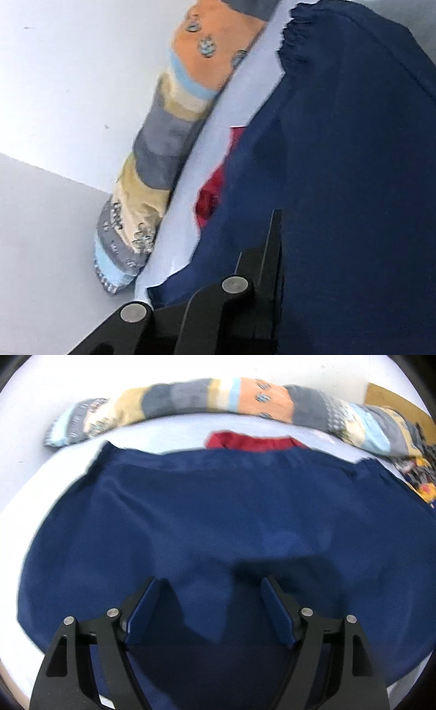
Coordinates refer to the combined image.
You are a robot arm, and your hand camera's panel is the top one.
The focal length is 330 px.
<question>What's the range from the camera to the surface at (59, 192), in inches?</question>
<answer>56.5 in</answer>
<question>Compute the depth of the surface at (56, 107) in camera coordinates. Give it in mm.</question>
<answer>1283 mm</answer>
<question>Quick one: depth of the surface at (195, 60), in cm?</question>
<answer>60.7 cm</answer>
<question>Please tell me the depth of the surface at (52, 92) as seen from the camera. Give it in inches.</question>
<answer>48.7 in</answer>
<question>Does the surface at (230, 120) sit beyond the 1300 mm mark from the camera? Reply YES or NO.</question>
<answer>NO</answer>
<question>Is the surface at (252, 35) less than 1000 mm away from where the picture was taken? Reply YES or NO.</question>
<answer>YES</answer>
